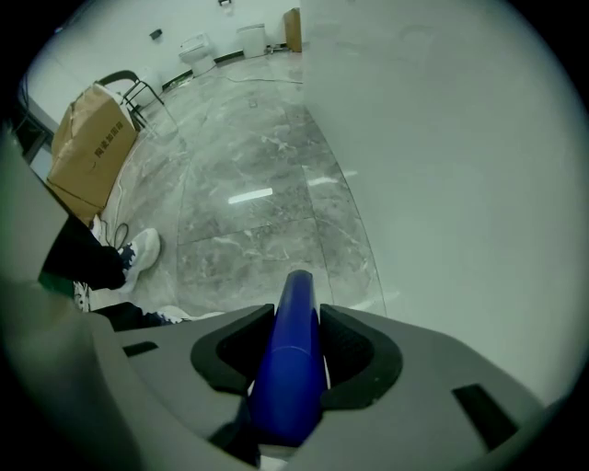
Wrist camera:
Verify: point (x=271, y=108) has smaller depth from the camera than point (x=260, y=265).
no
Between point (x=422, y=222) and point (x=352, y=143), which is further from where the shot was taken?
point (x=352, y=143)
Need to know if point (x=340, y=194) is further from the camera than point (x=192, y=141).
no
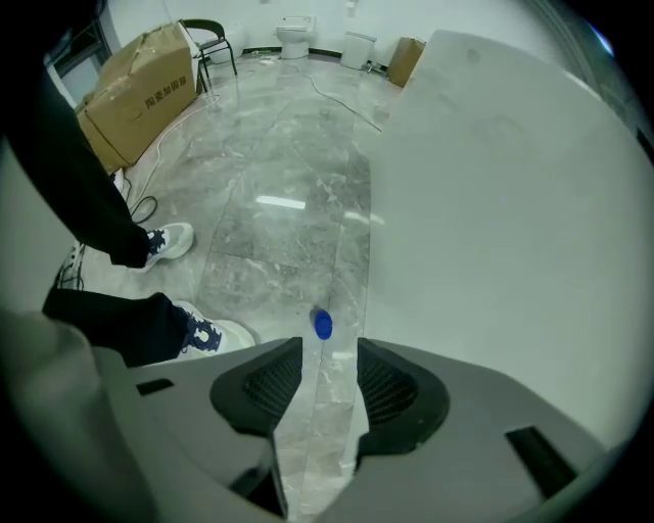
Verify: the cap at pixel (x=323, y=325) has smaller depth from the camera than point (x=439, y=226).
no
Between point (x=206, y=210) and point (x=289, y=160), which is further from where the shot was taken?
point (x=289, y=160)
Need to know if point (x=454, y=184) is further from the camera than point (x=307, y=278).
no
